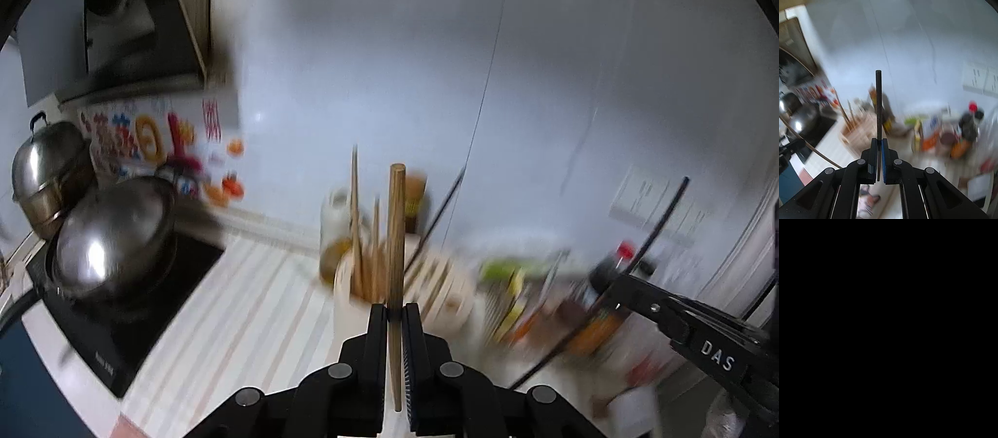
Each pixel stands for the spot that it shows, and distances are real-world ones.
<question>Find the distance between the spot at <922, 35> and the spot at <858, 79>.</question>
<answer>About 12.3 inches.</answer>
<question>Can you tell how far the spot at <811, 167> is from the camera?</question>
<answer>About 14.9 inches.</answer>
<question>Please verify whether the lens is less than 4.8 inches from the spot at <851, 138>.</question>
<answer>No.</answer>
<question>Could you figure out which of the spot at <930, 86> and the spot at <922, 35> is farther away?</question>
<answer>The spot at <930, 86>.</answer>
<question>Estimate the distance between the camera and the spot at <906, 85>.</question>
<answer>About 14.1 inches.</answer>
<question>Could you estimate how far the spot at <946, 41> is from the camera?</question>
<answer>About 8.1 inches.</answer>
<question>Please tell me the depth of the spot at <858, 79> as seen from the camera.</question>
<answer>About 16.7 inches.</answer>
